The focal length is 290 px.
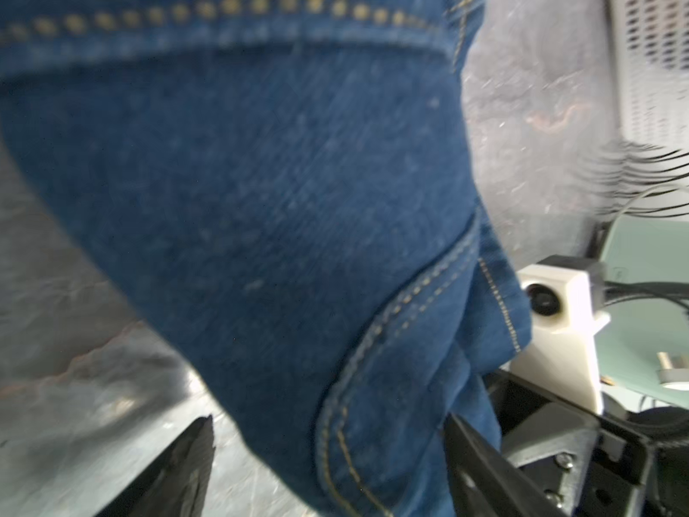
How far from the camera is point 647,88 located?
1.109 feet

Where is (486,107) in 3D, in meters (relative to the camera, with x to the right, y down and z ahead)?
(0.090, -0.090, 0.191)

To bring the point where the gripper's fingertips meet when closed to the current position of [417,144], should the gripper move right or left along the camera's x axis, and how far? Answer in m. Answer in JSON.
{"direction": "right", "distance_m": 0.021}

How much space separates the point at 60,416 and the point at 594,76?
45.6 cm

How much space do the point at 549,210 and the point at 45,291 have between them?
37.6 centimetres

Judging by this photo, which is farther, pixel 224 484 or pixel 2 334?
pixel 224 484

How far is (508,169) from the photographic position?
0.229 m

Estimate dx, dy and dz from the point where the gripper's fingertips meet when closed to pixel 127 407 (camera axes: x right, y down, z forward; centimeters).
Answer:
(-6.4, -0.6, -0.6)

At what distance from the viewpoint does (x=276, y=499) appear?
0.459 ft

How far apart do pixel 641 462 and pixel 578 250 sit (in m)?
0.324

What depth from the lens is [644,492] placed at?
169 millimetres

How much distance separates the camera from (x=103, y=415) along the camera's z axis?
0.084 m

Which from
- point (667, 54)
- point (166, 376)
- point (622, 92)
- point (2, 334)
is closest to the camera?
point (2, 334)

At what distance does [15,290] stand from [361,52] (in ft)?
0.311

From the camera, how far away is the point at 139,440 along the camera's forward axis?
0.304 ft

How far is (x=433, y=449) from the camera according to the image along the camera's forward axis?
0.097 meters

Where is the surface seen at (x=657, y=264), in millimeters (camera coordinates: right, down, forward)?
(400, 8, 396)

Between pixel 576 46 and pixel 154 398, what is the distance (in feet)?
1.247

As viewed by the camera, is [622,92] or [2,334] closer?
[2,334]

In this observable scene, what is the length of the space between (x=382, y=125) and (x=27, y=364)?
0.343ft

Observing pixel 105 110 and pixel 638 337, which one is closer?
pixel 105 110

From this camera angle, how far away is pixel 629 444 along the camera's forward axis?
17.3 cm

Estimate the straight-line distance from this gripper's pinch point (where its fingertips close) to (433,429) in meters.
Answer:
0.034

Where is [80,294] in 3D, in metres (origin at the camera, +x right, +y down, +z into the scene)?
(-0.073, 0.009, 0.075)

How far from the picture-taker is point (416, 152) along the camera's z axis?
6.3 centimetres

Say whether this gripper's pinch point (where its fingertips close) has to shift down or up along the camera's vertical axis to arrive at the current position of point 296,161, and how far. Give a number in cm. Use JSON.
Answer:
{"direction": "up", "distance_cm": 6.7}

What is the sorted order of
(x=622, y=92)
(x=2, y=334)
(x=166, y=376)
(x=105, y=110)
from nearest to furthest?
(x=105, y=110) → (x=2, y=334) → (x=166, y=376) → (x=622, y=92)
